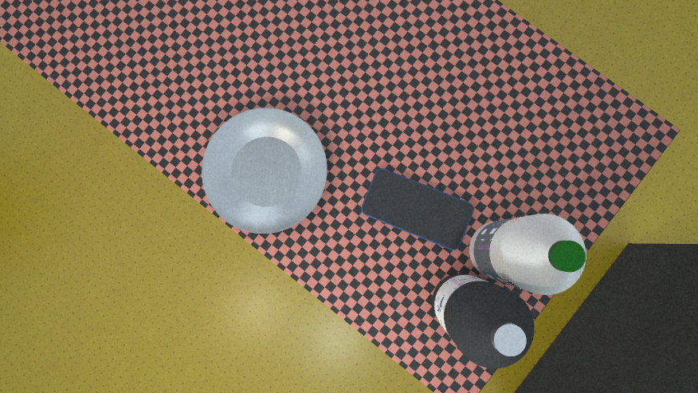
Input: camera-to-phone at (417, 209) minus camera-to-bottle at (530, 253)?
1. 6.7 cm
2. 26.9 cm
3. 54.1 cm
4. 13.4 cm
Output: 2.
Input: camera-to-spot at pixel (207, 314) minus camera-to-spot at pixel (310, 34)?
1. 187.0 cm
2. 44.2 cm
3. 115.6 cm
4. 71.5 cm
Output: 4.
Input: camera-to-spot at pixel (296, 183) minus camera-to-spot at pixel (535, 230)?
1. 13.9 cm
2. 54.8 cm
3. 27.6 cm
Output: 3.
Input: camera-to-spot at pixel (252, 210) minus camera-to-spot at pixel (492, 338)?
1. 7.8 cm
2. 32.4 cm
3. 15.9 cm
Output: 2.
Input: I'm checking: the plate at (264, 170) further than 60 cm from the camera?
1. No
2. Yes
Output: 2.
